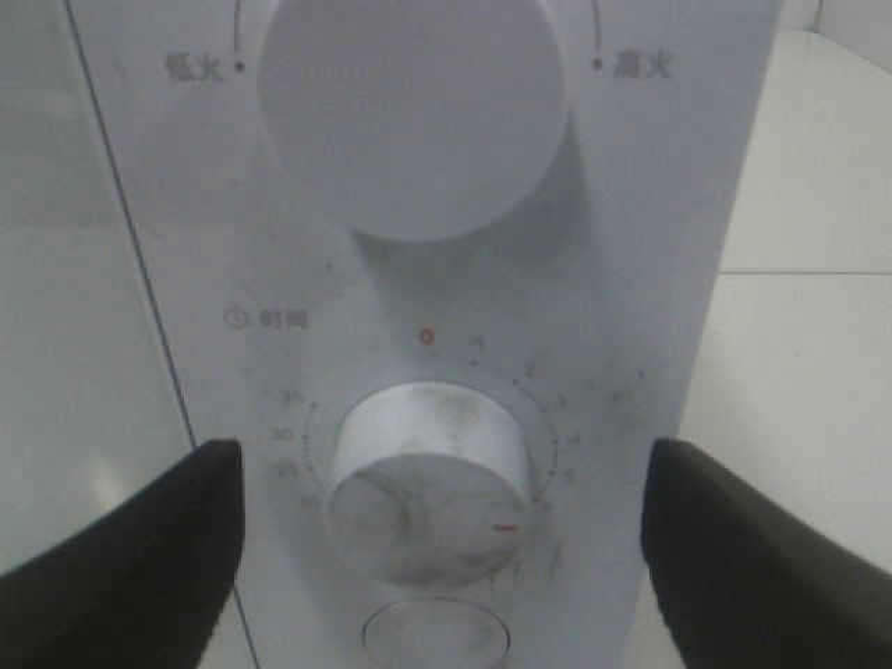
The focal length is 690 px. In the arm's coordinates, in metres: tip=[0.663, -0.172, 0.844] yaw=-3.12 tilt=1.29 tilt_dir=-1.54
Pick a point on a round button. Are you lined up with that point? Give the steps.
Round button: pixel (436, 636)
Where the gripper would land if it went straight down: (446, 488)
Offset right in the picture ≈ -0.001 m
Offset up in the picture ≈ 0.009 m (measured in the arm's xy plane; from this camera angle, the point appears below the landing spot)
Picture right, in the arm's axes = (cos(yaw), sin(yaw)) = (cos(-3.12), sin(-3.12)) = (-1.000, -0.022)
Picture up, in the arm's axes = (-sin(yaw), cos(yaw)) = (0.022, -1.000)
Move = offset right × picture right + offset up × picture up = -0.001 × (-1.000, -0.022) + 0.009 × (0.022, -1.000) = (0.001, -0.009) m
Goal = tip + move = (0.663, -0.172) + (0.001, -0.009) = (0.664, -0.181) m
Length of the move = √(0.001² + (-0.009)²) = 0.009 m
Lined up (within 0.02 m)? 0.009 < 0.02, so yes
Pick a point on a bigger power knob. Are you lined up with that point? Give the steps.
Bigger power knob: pixel (413, 110)
Where the gripper would land if it went straight down: (446, 488)
Offset right in the picture ≈ -0.005 m
Offset up in the picture ≈ 0.001 m
Picture right, in the arm's axes = (cos(yaw), sin(yaw)) = (cos(-3.12), sin(-3.12)) = (-1.000, -0.022)
Picture up, in the arm's axes = (-sin(yaw), cos(yaw)) = (0.022, -1.000)
Move = offset right × picture right + offset up × picture up = -0.005 × (-1.000, -0.022) + 0.001 × (0.022, -1.000) = (0.005, -0.001) m
Goal = tip + move = (0.663, -0.172) + (0.005, -0.001) = (0.668, -0.173) m
Length of the move = √(0.005² + (-0.001)²) = 0.005 m
Lined up (within 0.02 m)? 0.005 < 0.02, so yes
